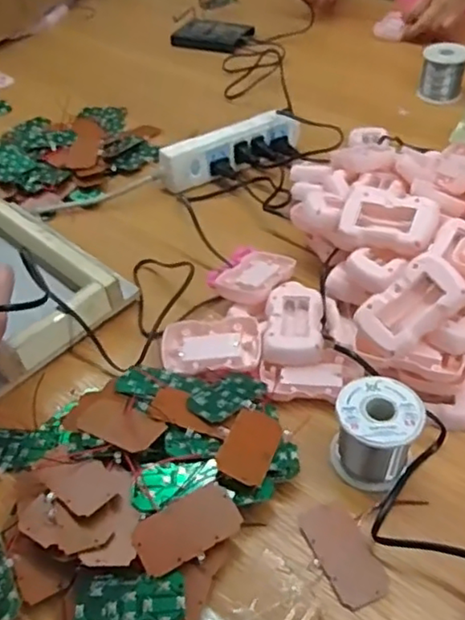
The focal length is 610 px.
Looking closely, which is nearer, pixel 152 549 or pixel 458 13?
pixel 152 549

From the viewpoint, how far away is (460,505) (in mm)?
449

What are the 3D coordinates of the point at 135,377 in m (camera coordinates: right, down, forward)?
(-0.084, 0.059, 0.523)

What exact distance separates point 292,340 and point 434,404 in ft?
0.423

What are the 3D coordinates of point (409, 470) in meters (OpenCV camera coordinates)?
(0.136, 0.124, 0.469)

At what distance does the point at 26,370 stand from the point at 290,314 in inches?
9.83

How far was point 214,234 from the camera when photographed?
2.272 feet

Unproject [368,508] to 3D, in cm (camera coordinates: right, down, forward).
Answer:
(10.1, 14.9, 45.2)

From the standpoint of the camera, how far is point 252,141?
784 mm

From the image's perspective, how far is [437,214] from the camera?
55.6 centimetres

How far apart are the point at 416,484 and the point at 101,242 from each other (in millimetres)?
446

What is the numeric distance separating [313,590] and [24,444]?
0.851 feet

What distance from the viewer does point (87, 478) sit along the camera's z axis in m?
0.441

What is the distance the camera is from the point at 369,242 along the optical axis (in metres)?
0.564

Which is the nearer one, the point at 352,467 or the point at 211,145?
the point at 352,467

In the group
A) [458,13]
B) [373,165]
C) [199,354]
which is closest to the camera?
[199,354]

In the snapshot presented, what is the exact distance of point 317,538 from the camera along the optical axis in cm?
43.9

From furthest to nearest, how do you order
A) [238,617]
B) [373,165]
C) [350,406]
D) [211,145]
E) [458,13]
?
1. [458,13]
2. [211,145]
3. [373,165]
4. [350,406]
5. [238,617]

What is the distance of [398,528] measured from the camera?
43.6 centimetres

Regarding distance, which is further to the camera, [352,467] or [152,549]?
[352,467]

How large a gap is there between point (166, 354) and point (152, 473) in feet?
0.442

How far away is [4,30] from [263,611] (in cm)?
116.2

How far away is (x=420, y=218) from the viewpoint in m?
0.549
